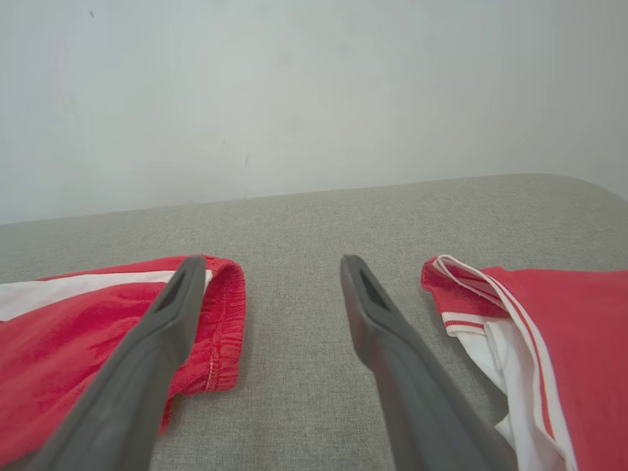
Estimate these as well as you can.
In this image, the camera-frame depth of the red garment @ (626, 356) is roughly 0.175 metres.
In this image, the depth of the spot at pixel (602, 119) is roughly 0.515 metres.
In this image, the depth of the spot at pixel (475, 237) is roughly 0.305 metres.
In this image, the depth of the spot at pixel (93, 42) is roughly 0.428 metres.
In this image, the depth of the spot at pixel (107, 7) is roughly 0.408 metres.
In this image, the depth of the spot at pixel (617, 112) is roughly 0.511 metres.
